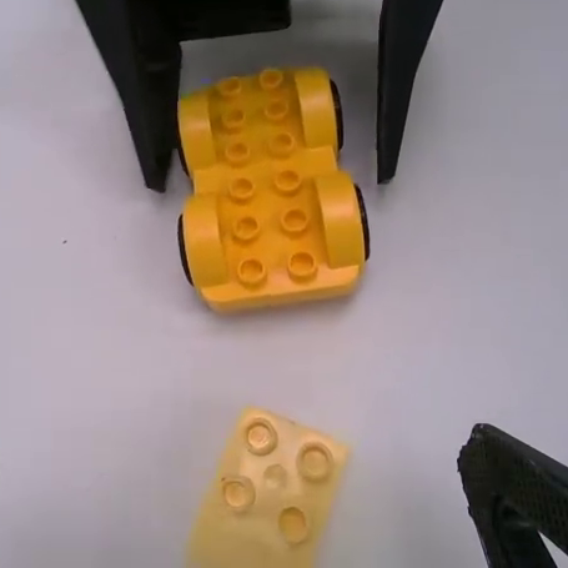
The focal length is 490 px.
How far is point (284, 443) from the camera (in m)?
0.14
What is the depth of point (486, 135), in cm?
18.7
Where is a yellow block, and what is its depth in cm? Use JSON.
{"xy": [265, 511], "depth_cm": 12.8}
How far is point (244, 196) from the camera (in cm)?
16.7
